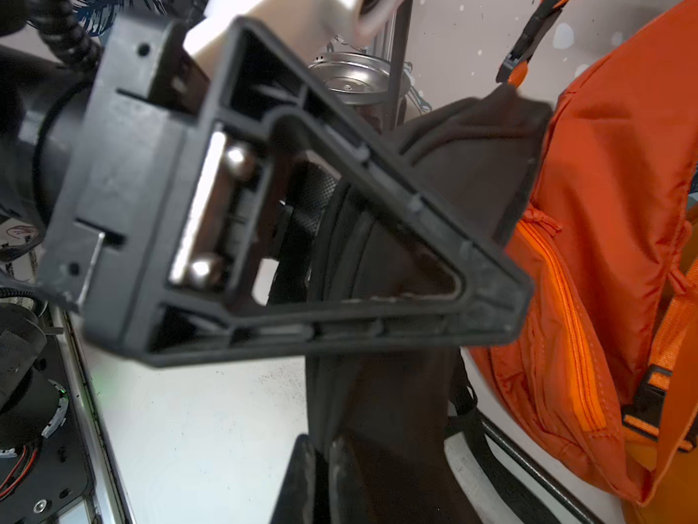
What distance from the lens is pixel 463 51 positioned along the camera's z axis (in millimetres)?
660

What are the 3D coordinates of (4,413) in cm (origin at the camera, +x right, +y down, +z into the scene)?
(-29.9, 12.2, 26.3)

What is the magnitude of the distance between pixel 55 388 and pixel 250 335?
388mm

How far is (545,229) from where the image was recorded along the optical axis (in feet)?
0.977

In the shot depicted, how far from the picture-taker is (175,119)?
0.068 metres

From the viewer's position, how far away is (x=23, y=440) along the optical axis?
0.946 feet

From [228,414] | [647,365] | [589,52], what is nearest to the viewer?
[647,365]

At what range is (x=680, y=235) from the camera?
0.246 meters

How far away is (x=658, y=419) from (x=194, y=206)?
33.6cm

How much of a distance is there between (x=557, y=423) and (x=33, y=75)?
1.194 feet

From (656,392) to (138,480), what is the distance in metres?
0.434

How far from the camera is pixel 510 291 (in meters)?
0.089

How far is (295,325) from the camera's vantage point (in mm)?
78

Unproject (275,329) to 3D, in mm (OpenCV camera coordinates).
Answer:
(-17, 15, 77)

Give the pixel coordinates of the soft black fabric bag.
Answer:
[466,172]

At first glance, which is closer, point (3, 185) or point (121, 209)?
point (121, 209)

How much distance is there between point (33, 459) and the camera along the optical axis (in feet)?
0.958

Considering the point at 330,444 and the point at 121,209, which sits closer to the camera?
the point at 121,209
